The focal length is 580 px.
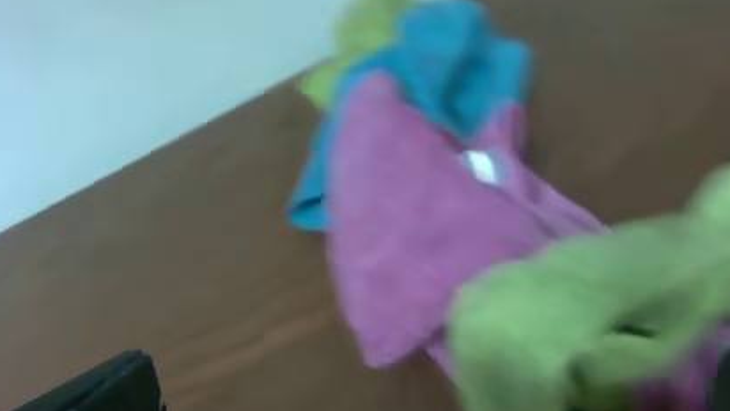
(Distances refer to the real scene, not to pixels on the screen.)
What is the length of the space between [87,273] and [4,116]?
205 mm

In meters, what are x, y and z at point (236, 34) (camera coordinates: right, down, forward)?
(-0.127, -0.173, 0.589)

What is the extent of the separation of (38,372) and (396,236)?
28.9 cm

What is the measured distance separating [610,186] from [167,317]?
30.4 cm

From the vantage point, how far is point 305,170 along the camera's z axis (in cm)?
44.0

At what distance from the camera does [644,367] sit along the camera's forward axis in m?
0.18

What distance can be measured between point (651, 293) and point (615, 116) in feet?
0.71

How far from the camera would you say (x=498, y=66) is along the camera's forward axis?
41.2 centimetres

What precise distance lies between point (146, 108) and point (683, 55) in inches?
19.78

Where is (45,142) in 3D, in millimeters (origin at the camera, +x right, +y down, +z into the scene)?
(-316, -64, 608)

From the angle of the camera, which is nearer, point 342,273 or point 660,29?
point 342,273

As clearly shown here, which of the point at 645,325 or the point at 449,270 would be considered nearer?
the point at 645,325

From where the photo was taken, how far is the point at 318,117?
1.734ft

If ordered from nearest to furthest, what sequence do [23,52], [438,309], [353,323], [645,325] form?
[645,325]
[438,309]
[353,323]
[23,52]

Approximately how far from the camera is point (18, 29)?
1.795 ft

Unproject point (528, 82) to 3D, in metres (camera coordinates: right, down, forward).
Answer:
(0.129, -0.096, 0.436)

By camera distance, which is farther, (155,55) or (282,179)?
(155,55)

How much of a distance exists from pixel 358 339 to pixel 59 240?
368 millimetres

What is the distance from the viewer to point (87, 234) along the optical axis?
545mm

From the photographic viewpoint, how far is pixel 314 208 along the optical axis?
0.42 m

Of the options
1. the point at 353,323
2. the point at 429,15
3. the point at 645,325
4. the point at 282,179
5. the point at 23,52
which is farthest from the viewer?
the point at 23,52

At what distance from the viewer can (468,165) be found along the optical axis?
1.040ft

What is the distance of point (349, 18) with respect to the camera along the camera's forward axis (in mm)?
506
